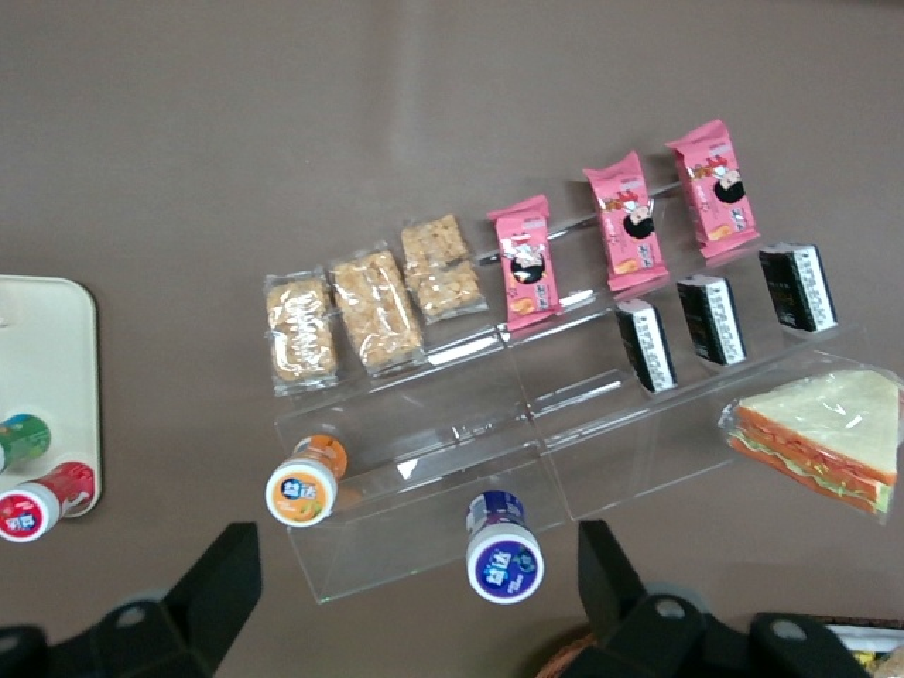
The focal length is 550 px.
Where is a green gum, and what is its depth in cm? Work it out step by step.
Position in the image: (16, 441)
Edges: (25, 414), (25, 462)
Span in the image = 462 − 414 = 48 px
Physical span ≈ 5.1 cm
Distance from the camera = focal length × physical span ÷ span in the image = 550 × 5.1 ÷ 48 = 58.4 cm
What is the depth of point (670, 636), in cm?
8.9
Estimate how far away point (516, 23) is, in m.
0.56
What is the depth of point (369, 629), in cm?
64.2
